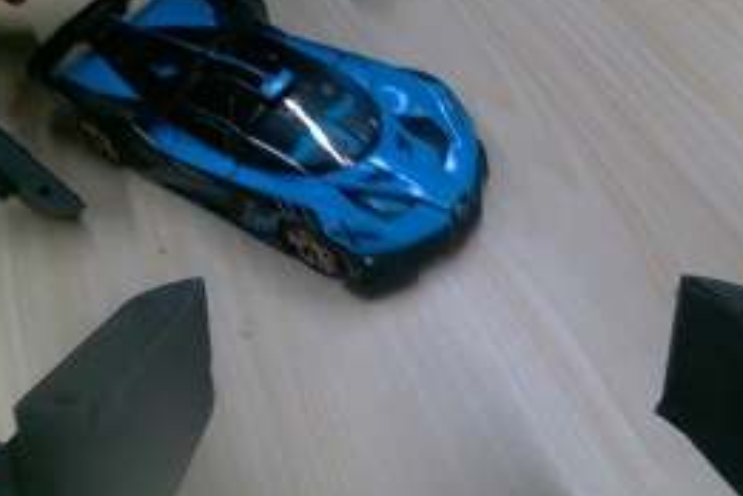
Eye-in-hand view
Input: How wide is the car at 314,141 from the gripper's point of view?
A: 0.06 m
B: 0.04 m
Output: A
Input: How far is the car at 314,141 from me, looking through this camera?
A: 0.86 m
B: 0.08 m
C: 0.39 m
D: 0.18 m
Output: D
